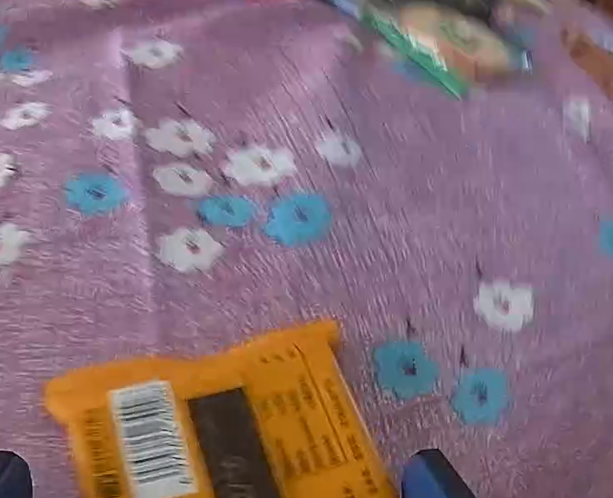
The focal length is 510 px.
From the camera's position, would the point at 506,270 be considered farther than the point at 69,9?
No

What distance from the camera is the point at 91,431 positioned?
0.362ft

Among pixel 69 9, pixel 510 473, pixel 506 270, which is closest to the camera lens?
pixel 510 473

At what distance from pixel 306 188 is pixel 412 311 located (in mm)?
61

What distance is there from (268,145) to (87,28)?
0.133m

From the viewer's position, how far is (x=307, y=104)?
0.731 ft

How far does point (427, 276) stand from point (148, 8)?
0.705ft

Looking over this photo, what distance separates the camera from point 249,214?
0.178 m

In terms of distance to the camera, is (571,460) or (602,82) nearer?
(571,460)

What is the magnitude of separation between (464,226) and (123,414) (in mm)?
145

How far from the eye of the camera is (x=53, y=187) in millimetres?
170

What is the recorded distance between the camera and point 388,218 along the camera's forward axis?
192mm

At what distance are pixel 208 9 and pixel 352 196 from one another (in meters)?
0.157

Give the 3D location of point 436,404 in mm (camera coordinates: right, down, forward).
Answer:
(40, 45, 144)

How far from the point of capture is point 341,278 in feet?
0.552

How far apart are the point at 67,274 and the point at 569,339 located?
0.176 metres

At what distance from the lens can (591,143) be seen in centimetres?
27.1

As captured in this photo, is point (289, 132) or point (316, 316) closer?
point (316, 316)

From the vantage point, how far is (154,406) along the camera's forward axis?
0.118 meters

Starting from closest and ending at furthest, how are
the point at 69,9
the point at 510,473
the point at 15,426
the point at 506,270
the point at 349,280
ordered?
the point at 15,426, the point at 510,473, the point at 349,280, the point at 506,270, the point at 69,9

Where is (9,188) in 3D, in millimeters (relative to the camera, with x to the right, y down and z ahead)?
(-107, -25, 166)

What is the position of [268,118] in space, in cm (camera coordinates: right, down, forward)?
(-1.5, -5.6, 21.5)

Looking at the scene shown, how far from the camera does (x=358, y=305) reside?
0.532 feet
